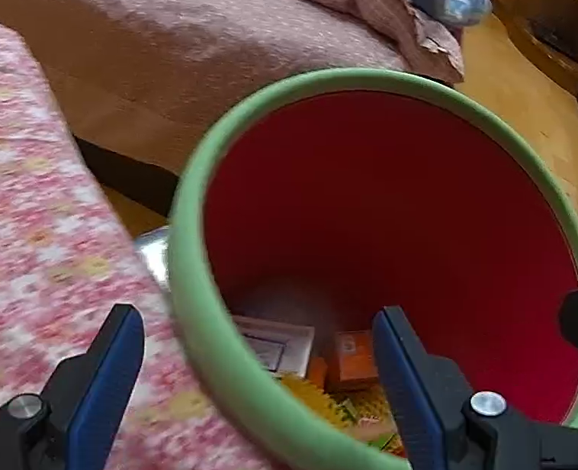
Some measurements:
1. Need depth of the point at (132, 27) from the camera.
572 mm
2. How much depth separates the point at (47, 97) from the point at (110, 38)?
337 mm
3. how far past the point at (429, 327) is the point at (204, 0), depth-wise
203 mm
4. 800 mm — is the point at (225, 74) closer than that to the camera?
yep
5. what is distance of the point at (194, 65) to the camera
584 mm
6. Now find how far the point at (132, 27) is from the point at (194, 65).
108 mm
